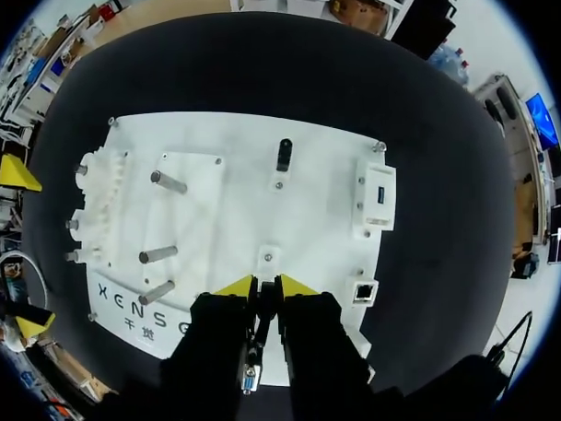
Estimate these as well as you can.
As for the blue port @ (379, 195) and the plug @ (265, 300), the farther away is the blue port.
From the small white socket block @ (364, 290) to the blue port @ (379, 195) it is 70 millimetres.
The small white mount @ (268, 259) lies at roughly 138 millimetres from the camera.
The spot at pixel (374, 314) appears at a camera distance of 144 millimetres.
